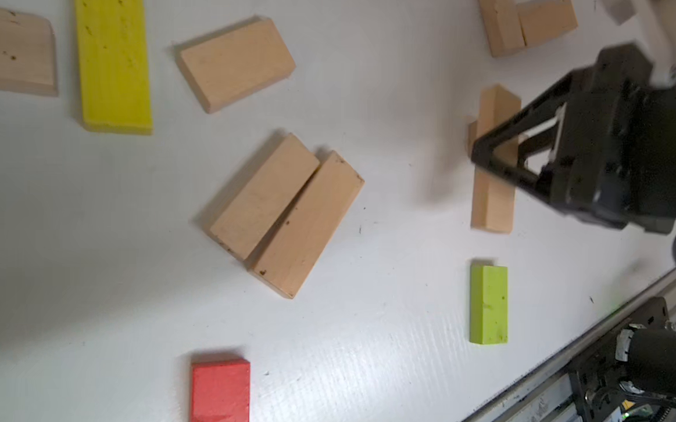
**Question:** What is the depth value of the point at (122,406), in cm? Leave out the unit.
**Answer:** 19.7

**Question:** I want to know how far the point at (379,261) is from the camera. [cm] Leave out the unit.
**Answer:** 27.1

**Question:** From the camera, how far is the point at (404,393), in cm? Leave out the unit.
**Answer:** 26.5

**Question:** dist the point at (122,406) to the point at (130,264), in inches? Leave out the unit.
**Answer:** 2.6

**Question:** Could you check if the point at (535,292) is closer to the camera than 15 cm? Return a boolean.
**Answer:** False

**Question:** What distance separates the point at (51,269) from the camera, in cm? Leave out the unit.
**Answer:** 19.5

